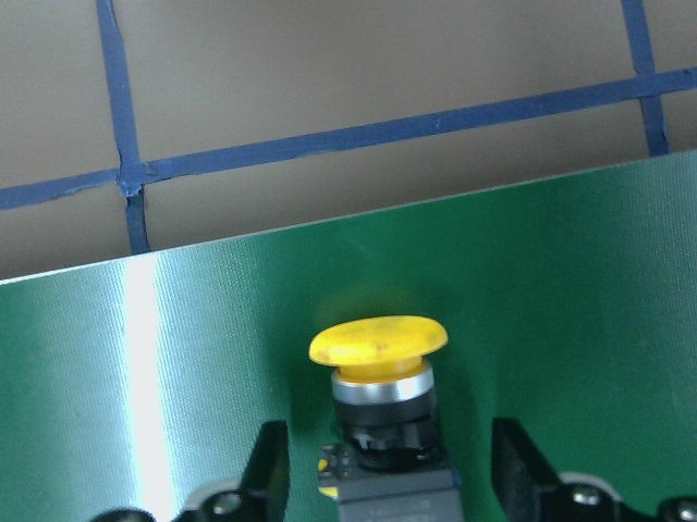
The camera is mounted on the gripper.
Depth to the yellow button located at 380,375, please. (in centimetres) 14.9
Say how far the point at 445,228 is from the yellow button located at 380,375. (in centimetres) 5.2
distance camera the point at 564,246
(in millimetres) 166
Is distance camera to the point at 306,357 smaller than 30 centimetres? Yes.
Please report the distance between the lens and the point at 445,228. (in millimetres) 166
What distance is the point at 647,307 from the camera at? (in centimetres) 16.5
